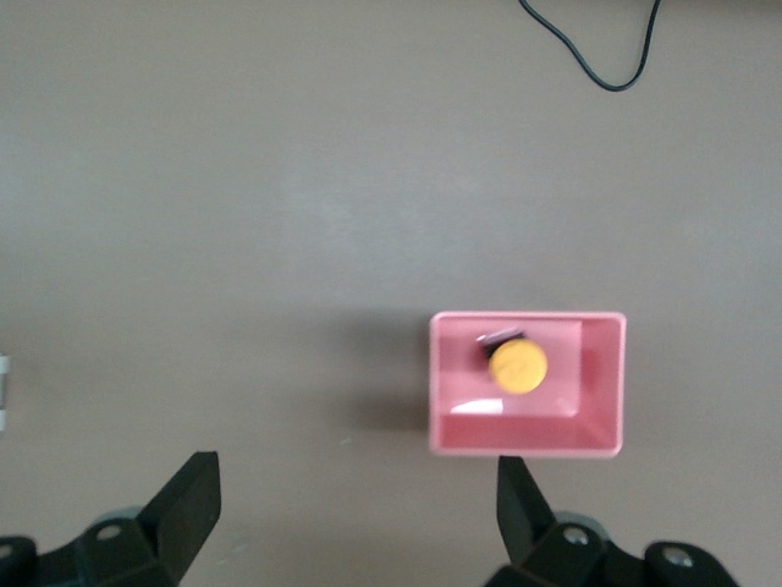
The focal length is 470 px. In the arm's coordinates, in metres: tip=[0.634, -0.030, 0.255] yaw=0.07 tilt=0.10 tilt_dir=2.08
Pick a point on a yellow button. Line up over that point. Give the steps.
Yellow button: at (517, 363)
Where the gripper would land: (392, 354)
Error right in the picture ~ 0.095 m
Error up in the picture ~ 0.005 m
Picture right, in the arm's axes = (cos(yaw), sin(yaw)) = (cos(0.07), sin(0.07)) = (0.998, 0.070)
Picture up, in the arm's axes = (-sin(yaw), cos(yaw)) = (-0.070, 0.998)
Move = error right * picture right + error up * picture up = 0.095 * (0.998, 0.070) + 0.005 * (-0.070, 0.998) = (0.094, 0.012) m
Target = tip + move = (0.634, -0.030) + (0.094, 0.012) = (0.728, -0.018) m
Length of the move = sqrt(0.094**2 + 0.012**2) = 0.095 m
Lined up already (within 0.02 m)? 0.095 >= 0.02, so no
